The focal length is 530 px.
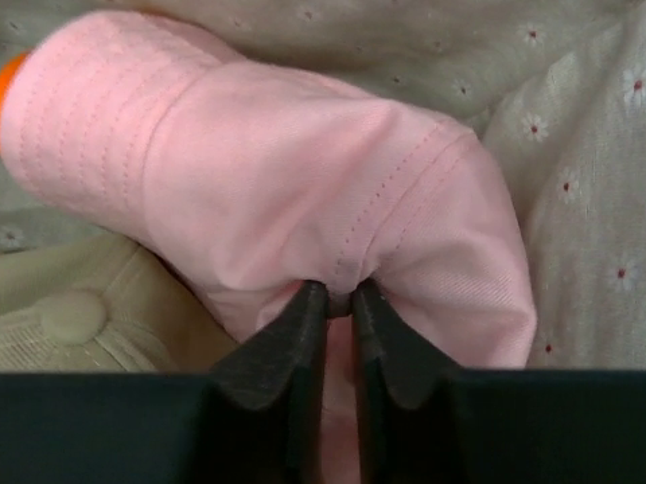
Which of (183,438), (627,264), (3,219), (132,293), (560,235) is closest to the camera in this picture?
(183,438)

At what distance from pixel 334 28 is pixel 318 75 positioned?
0.098 feet

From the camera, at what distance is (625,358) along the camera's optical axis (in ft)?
0.405

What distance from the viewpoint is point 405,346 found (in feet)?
0.306

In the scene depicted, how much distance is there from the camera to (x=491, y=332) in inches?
5.69

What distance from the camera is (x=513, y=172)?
6.75 inches

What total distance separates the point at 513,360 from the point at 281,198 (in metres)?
0.077

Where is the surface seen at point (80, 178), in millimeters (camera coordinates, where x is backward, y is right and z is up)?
(-162, -74, 20)

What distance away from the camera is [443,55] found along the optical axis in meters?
0.195

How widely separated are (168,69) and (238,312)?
7.8cm

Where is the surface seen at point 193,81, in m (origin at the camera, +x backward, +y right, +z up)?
(-0.158, -0.039, 0.049)

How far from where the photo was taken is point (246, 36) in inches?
8.02

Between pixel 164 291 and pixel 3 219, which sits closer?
pixel 164 291

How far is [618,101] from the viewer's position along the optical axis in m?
0.132

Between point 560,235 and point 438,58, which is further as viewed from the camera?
point 438,58

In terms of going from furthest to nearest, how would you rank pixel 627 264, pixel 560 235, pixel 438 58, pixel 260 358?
pixel 438 58 > pixel 560 235 > pixel 627 264 > pixel 260 358

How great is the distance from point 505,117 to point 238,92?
90 millimetres

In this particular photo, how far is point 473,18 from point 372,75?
0.241 feet

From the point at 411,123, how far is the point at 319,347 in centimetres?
7.0

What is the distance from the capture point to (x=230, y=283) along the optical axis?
154 mm

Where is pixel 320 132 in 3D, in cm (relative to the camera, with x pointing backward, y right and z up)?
(-14.3, -0.1, 3.0)

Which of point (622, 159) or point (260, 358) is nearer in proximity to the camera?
point (260, 358)

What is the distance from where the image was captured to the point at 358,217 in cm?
14.2
